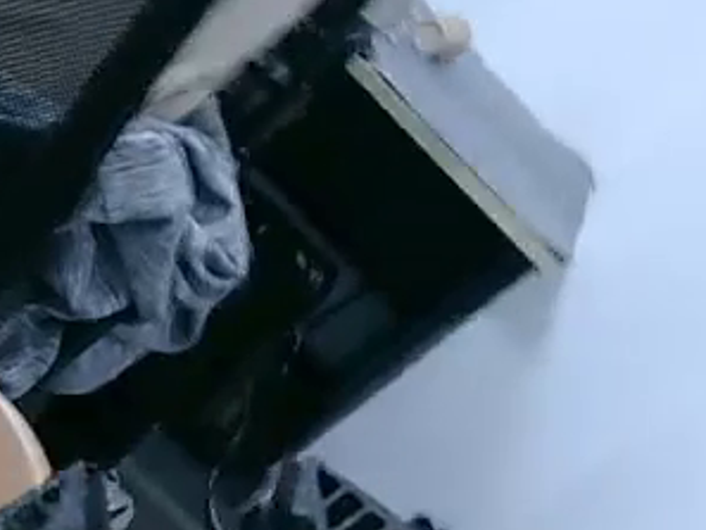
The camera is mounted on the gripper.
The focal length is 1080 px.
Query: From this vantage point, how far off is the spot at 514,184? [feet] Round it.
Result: 5 feet or so.
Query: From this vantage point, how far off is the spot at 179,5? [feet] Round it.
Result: 2 feet or so.
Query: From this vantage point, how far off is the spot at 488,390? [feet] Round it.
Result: 5 feet or so.
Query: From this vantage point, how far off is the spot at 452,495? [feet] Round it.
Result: 5 feet or so.
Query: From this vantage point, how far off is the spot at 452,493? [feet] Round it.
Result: 5 feet or so.
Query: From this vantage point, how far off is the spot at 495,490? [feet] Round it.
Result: 5 feet or so.
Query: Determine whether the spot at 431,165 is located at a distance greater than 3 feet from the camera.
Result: Yes
